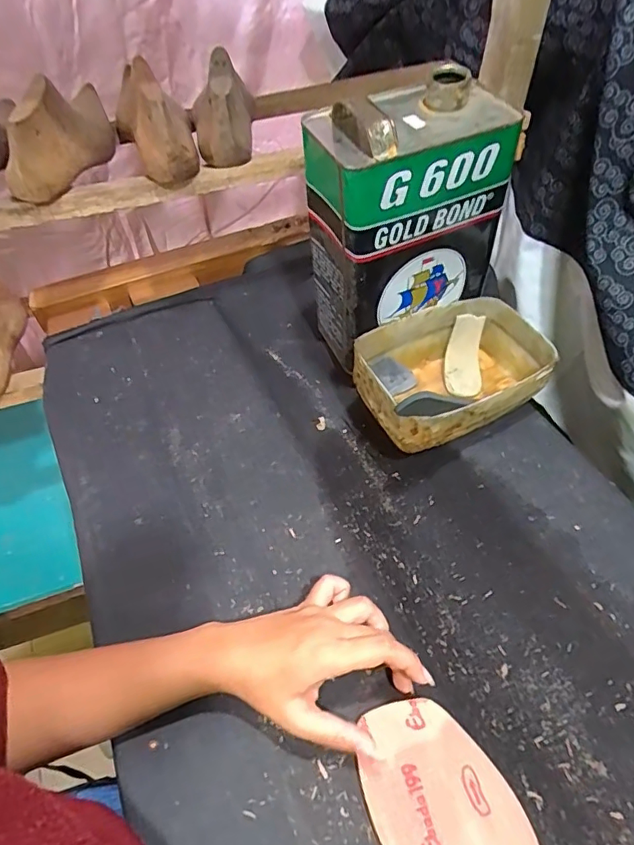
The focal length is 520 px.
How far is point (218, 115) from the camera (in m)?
0.475
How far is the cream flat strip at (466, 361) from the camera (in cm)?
55.5
